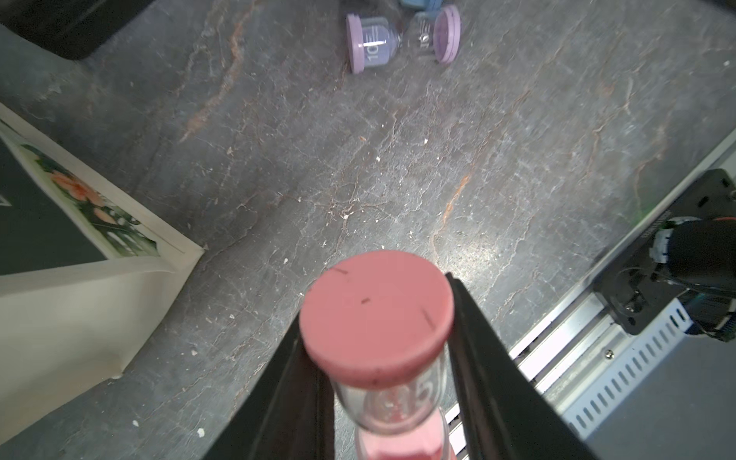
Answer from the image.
Q1. Please compute the straight-line distance between the surface at (390, 258) and the pink hourglass seen at (381, 331). Answer in centimetres.
A1. roughly 2.5 centimeters

Q2. which is nearer, the surface at (241, 30) or the pink hourglass seen at (381, 331)
A2. the pink hourglass seen at (381, 331)

Q3. What's the depth to the surface at (448, 173) in centimetres?
A3. roughly 27.1 centimeters

Q4. Work out how far the surface at (286, 320) is from the camera's viewpoint. Answer in centimetres.
A4. roughly 25.0 centimeters

